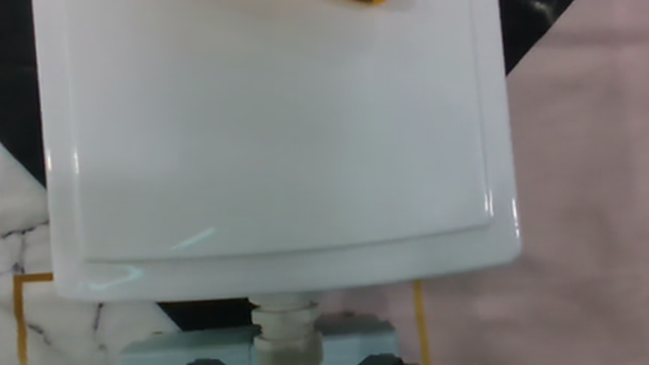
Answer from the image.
Comparing how far the spot at pixel [93, 361] and the spot at pixel [168, 187] are from the camera, the nearer is the spot at pixel [168, 187].
The spot at pixel [627, 279] and the spot at pixel [341, 196] differ in depth, and the closer of them is the spot at pixel [341, 196].
Of the spot at pixel [150, 314] and the spot at pixel [186, 211], the camera is closer to the spot at pixel [186, 211].
The spot at pixel [279, 218] is at a depth of 9 inches.
